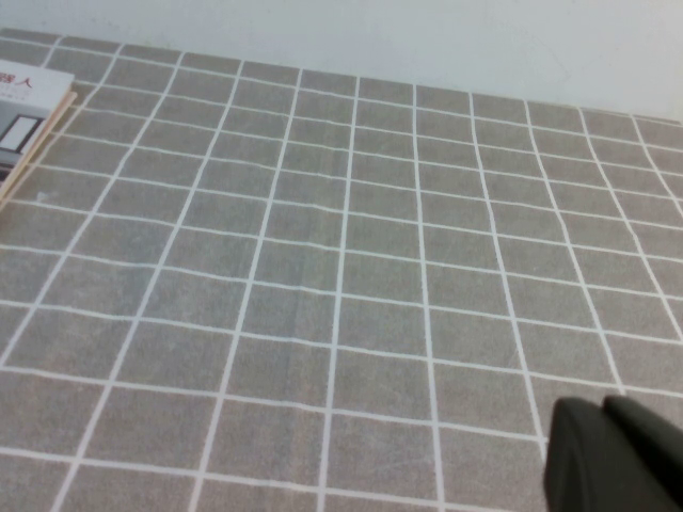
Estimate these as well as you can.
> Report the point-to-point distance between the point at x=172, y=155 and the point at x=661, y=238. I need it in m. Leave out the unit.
0.331
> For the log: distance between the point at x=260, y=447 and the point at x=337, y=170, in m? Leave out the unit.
0.225
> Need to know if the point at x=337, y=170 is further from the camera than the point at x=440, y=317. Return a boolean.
true
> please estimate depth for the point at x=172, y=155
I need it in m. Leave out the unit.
0.428
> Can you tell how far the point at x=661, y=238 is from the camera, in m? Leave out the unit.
0.439
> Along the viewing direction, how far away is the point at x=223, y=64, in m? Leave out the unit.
0.533
